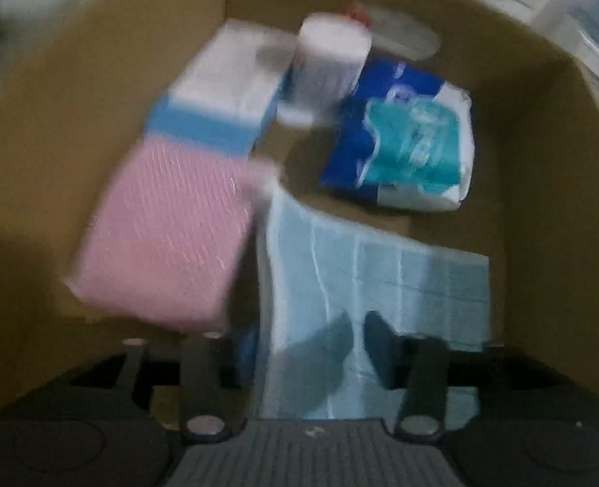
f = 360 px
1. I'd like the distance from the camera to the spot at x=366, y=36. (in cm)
About 19.8cm.
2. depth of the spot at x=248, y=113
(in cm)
About 20.4cm.
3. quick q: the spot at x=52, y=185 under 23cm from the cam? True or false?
True.
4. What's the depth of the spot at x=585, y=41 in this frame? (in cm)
About 84.3cm.
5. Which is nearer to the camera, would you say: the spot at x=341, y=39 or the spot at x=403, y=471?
The spot at x=403, y=471.
